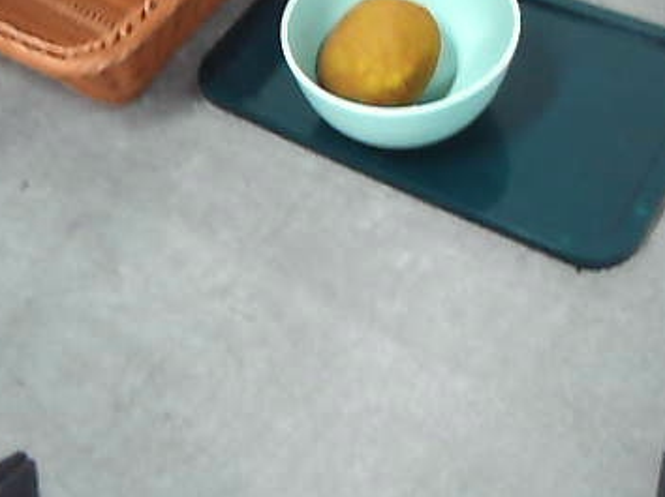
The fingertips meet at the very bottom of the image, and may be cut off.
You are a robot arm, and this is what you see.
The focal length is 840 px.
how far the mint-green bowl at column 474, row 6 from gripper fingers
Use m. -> approximately 0.38 metres
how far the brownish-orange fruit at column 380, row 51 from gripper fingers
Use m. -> approximately 0.34 metres
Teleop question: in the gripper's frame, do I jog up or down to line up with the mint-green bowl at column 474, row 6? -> up
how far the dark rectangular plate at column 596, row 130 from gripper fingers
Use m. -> approximately 0.37 metres
